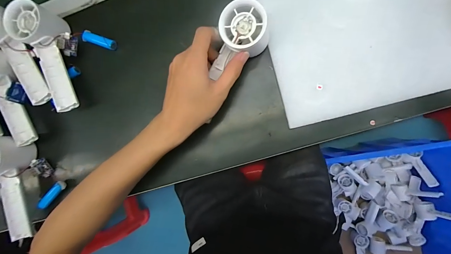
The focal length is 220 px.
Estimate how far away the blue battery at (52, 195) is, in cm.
34.8
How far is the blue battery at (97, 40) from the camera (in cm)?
33.9
